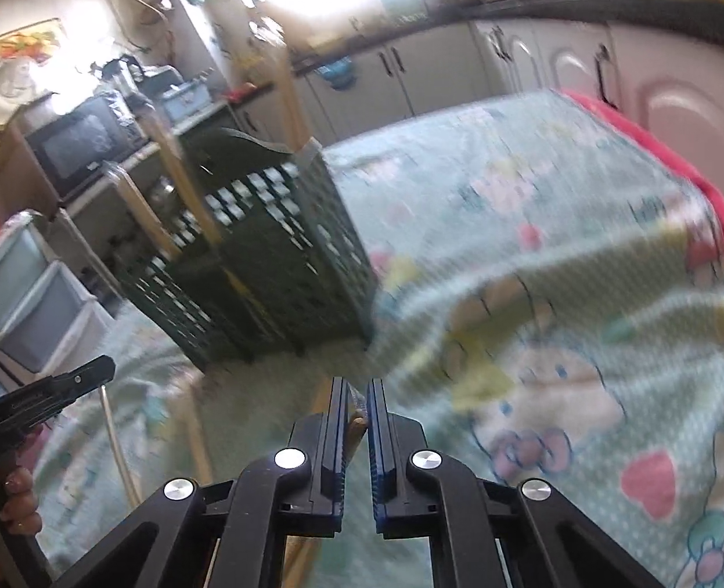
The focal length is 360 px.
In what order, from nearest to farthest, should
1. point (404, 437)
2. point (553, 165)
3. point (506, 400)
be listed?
point (404, 437) → point (506, 400) → point (553, 165)

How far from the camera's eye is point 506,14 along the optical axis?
0.732 meters

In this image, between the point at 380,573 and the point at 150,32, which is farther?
the point at 150,32

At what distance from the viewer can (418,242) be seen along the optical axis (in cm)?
30.3

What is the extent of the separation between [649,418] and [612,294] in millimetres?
85

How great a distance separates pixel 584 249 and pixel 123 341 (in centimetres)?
53.5

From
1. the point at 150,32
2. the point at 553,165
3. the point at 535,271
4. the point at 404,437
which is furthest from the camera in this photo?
the point at 150,32

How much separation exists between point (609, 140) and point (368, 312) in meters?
0.349

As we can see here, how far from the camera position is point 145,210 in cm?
27.0

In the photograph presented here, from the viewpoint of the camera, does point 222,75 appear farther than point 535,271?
Yes

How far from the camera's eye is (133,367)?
344mm

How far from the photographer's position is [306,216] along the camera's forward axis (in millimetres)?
184

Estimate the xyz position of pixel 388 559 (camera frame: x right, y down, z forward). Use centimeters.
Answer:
(1.3, 12.3, 13.1)

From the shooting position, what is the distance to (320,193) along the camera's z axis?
0.207m

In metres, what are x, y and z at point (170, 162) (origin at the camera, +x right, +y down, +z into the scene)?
(-0.148, -0.104, 0.235)

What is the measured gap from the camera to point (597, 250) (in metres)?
0.194

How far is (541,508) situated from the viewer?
56 mm

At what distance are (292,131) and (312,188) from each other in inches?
2.10

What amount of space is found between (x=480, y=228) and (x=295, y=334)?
0.565 feet

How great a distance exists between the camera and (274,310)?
9.33 inches

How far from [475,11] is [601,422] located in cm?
147.1

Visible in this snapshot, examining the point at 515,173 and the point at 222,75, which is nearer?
the point at 515,173

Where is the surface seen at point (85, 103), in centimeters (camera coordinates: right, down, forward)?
(-92.4, -64.9, 79.3)
